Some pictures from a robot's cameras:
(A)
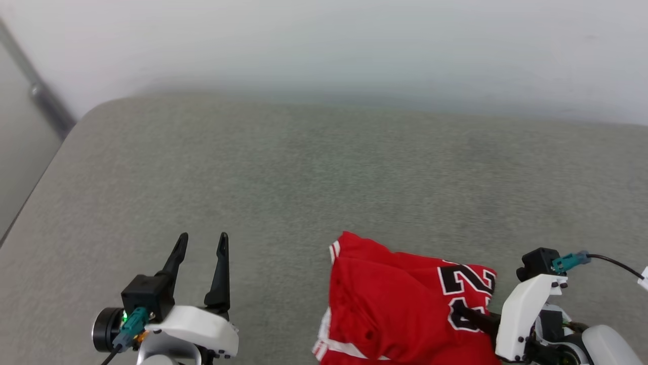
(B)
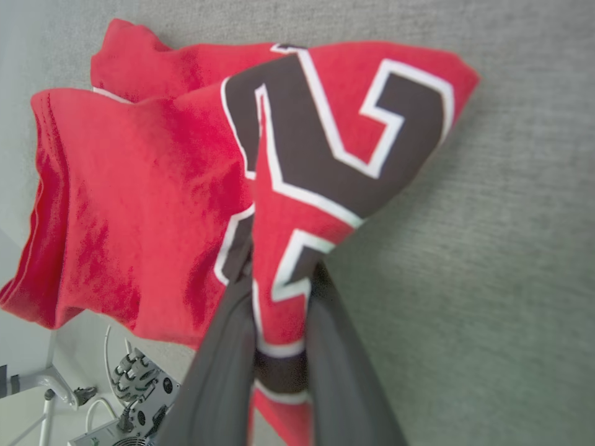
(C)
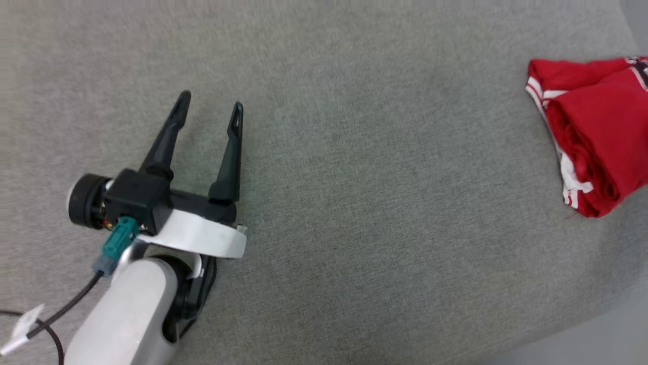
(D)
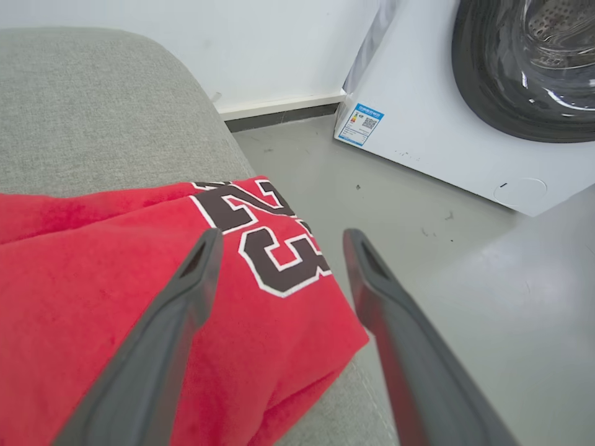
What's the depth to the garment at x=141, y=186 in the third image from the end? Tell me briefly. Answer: 13.7cm from the camera.
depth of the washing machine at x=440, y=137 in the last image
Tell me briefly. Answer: Roughly 79.5cm from the viewpoint.
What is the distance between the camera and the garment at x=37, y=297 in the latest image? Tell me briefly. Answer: Roughly 10.7cm from the viewpoint.
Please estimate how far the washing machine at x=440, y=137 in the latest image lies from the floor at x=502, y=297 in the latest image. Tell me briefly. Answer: Approximately 44.6cm.
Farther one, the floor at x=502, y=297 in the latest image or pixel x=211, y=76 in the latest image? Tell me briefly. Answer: The floor at x=502, y=297 in the latest image is the farther one.
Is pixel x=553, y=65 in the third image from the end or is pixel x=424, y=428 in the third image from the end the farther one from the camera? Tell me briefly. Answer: The farther one is pixel x=424, y=428 in the third image from the end.
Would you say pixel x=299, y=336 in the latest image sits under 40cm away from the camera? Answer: Yes
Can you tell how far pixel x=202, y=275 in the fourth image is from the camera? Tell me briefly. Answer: Estimated at 8.2cm.
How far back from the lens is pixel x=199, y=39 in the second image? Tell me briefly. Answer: 15.6cm, roughly.
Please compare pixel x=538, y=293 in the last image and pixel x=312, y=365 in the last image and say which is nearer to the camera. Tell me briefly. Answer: Pixel x=312, y=365 in the last image sits closer.
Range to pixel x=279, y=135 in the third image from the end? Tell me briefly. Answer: The camera is 7.8cm from pixel x=279, y=135 in the third image from the end.
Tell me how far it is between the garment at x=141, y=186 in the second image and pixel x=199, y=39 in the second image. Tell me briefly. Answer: It comes to 8.6cm.
